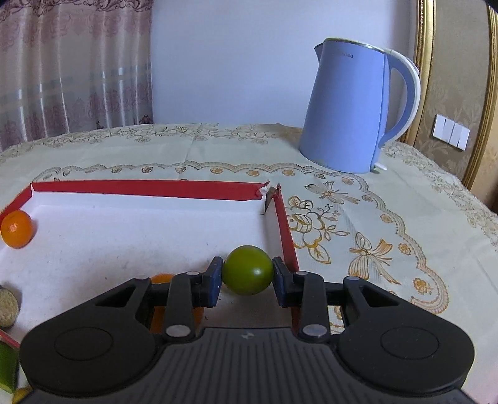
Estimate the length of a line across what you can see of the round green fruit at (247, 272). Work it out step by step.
Real size ~ 2.9 cm
Endpoints: (247, 245), (247, 295)
Size in the image = 295 - 245 = 50 px
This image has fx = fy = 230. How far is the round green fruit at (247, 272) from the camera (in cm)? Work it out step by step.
Distance = focal length * real size / size in the image = 230 * 2.9 / 50 = 13.3 cm
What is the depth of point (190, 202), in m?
0.23
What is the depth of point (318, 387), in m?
0.04
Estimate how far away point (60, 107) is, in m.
0.64
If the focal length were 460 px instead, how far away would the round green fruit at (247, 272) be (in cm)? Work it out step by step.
Distance = focal length * real size / size in the image = 460 * 2.9 / 50 = 26.7 cm
